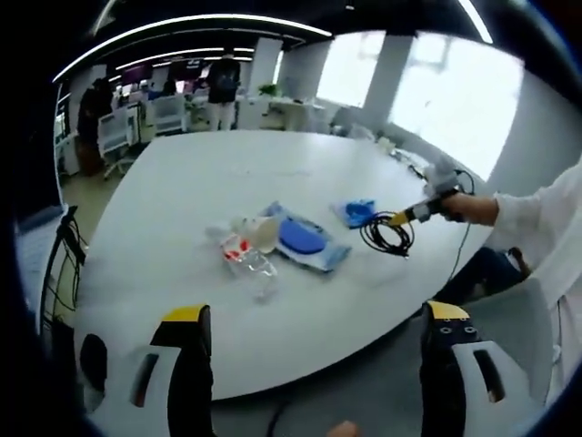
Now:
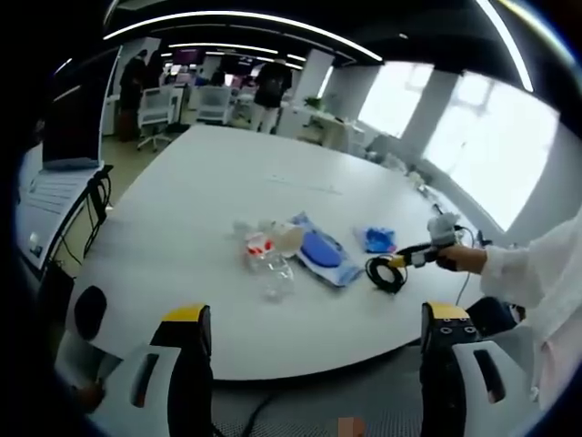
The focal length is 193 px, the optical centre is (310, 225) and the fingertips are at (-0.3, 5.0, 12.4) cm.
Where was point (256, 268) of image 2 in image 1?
[237, 272]
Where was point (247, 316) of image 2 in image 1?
[240, 324]
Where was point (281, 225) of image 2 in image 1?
[253, 220]
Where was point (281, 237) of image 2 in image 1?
[255, 233]
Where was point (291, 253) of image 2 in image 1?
[270, 248]
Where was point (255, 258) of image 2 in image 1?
[233, 262]
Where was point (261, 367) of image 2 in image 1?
[260, 375]
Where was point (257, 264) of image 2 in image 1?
[237, 267]
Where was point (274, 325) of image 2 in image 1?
[268, 328]
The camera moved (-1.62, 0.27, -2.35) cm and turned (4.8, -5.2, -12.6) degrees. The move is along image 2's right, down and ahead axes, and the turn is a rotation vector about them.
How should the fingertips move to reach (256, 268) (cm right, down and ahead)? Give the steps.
Same point in image 1: (237, 272)
Lens distortion: too large to triangulate
Depth by eye ≈ 33.4 cm
Right of the camera ≈ -9.7 cm
Down from the camera ≈ 7.7 cm
From the fingertips = (right, down, depth) - fingertips = (-9.7, 7.7, 33.4) - (-0.3, 5.0, 12.4) = (-9.4, 2.7, 21.0) cm
Would closing now pinch that exact spot? no
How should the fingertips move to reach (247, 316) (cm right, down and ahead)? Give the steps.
Same point in image 1: (240, 324)
Lens distortion: too large to triangulate
Depth by eye ≈ 27.7 cm
Right of the camera ≈ -10.2 cm
Down from the camera ≈ 14.8 cm
From the fingertips = (right, down, depth) - fingertips = (-10.2, 14.8, 27.7) - (-0.3, 5.0, 12.4) = (-9.9, 9.8, 15.3) cm
Would closing now pinch that exact spot? no
